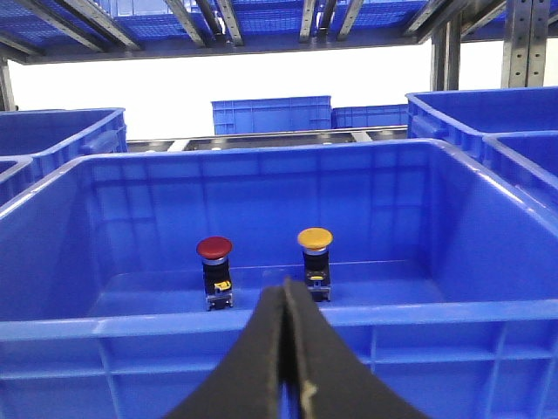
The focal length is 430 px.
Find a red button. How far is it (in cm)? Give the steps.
Pixel: (215, 249)
Edges: (196, 247), (232, 247)
Size in the image = 232 − 196 = 36 px
Physical size ≈ 3.9 cm
Distance from the camera = focal length × physical size ÷ size in the image = 430 × 3.9 ÷ 36 = 46.6 cm
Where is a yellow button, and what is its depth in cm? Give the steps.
Pixel: (314, 238)
Edges: (297, 238), (332, 238)
Size in the image = 332 − 297 = 35 px
Physical size ≈ 3.8 cm
Distance from the camera = focal length × physical size ÷ size in the image = 430 × 3.8 ÷ 35 = 46.7 cm
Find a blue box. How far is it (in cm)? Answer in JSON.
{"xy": [209, 326], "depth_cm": 21.0}
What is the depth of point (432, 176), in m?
0.499
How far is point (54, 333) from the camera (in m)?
0.213
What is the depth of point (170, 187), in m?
0.515
